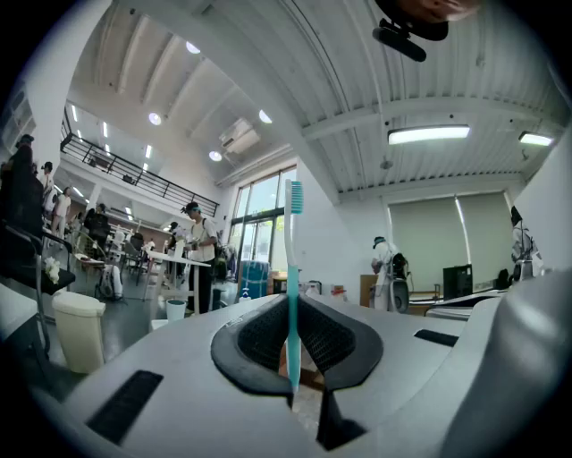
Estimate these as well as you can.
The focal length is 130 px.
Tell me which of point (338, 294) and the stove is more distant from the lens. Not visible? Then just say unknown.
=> unknown
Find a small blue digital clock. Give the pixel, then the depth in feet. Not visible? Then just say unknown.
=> unknown
Locate the slim teal-and-white plastic toothbrush and estimate the distance from the camera (feet). Not visible? Then just say unknown.
=> (292, 295), 0.3 ft
What distance is point (292, 305) from the camera at, in feet?
=> 0.3 ft
I'm checking: point (309, 227) further than 5.3 ft from the camera?
=> yes
